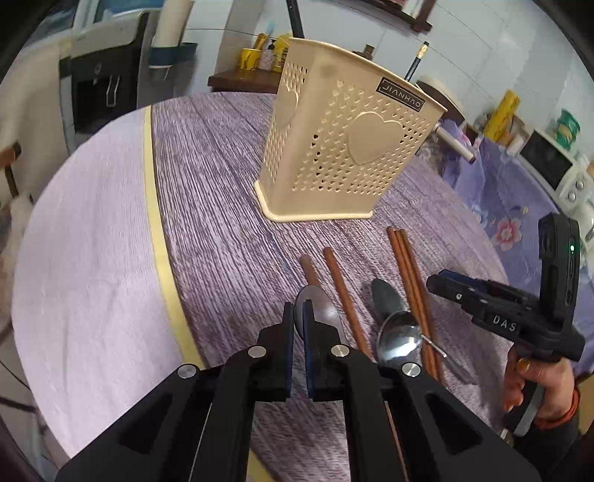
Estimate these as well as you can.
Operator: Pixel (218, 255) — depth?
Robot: 16.6 centimetres.
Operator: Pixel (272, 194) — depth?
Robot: 19.2 centimetres.
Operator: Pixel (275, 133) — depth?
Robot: 17.2 centimetres.
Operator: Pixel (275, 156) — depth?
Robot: 17.6 centimetres.
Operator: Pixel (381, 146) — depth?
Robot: 16.9 centimetres.
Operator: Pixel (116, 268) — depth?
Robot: 12.9 centimetres.
